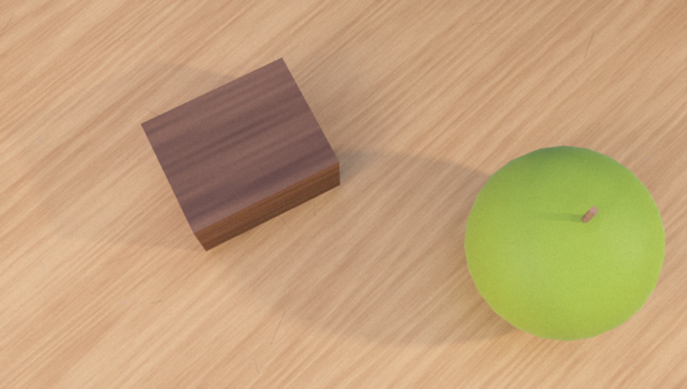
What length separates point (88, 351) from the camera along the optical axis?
321 mm

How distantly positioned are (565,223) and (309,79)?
131mm

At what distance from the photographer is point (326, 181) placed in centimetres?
32.7

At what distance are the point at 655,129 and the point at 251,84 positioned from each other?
163 mm

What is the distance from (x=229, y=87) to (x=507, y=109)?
11.3 centimetres

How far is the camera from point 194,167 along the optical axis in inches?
12.31

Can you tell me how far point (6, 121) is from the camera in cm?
34.9

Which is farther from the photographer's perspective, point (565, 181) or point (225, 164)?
point (225, 164)

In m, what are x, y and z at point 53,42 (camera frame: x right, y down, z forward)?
(-0.122, -0.064, 0.359)

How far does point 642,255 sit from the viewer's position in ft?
0.894

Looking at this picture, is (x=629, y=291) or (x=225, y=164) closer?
(x=629, y=291)

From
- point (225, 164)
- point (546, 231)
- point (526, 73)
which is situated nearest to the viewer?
point (546, 231)

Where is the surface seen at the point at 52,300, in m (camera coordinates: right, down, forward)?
(-0.111, 0.040, 0.327)

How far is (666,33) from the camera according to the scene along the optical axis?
0.358 meters

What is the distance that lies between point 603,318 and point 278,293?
0.394 ft

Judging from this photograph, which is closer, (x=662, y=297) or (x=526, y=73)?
(x=662, y=297)

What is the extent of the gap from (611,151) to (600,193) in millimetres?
75

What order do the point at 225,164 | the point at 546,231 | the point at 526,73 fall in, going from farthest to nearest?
the point at 526,73, the point at 225,164, the point at 546,231

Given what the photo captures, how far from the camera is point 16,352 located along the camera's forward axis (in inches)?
12.66

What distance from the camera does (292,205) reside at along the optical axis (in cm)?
33.3

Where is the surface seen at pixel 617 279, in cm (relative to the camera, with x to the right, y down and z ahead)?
(8.7, 2.7, 27.0)

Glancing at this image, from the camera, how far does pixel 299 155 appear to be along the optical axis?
31.4cm

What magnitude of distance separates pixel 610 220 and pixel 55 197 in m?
0.210
